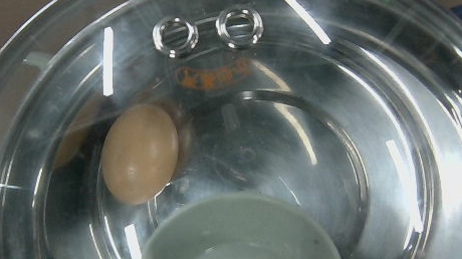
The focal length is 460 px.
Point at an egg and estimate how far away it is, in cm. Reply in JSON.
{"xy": [138, 141], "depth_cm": 22.4}
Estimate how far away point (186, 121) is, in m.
0.229
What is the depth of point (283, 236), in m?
0.158
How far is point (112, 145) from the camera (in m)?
0.223
